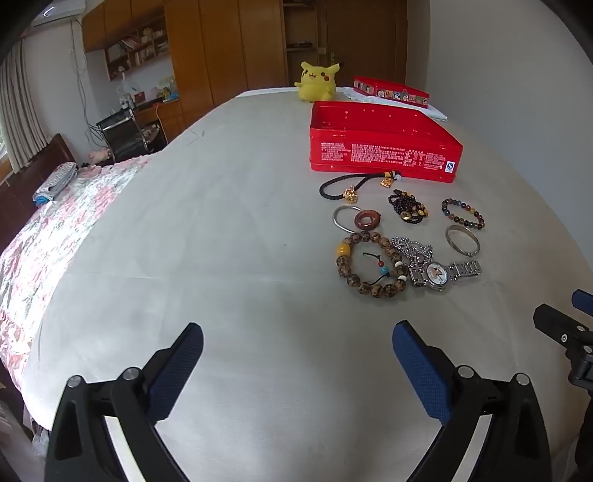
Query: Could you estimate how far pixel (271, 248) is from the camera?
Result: 0.235 m
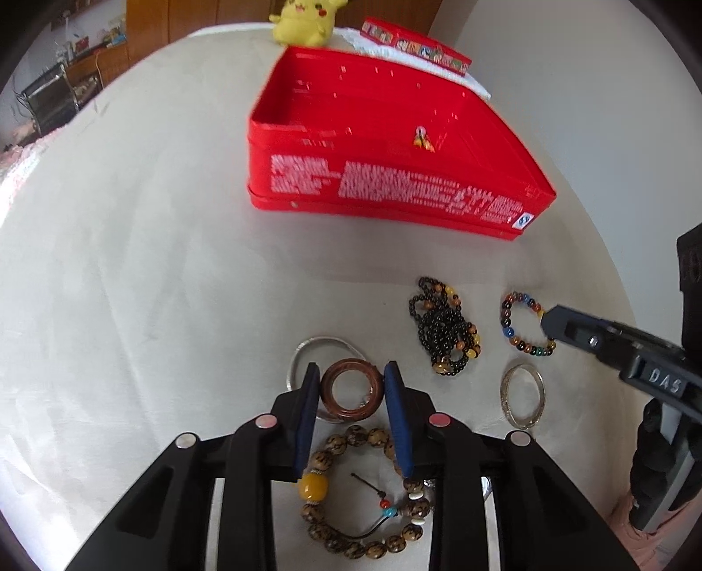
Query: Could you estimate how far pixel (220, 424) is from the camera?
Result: 0.112 m
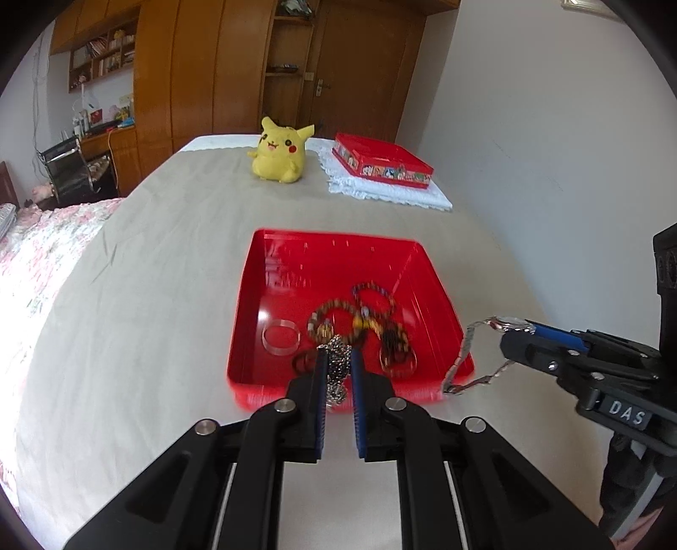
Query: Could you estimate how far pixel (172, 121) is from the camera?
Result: 1.408 m
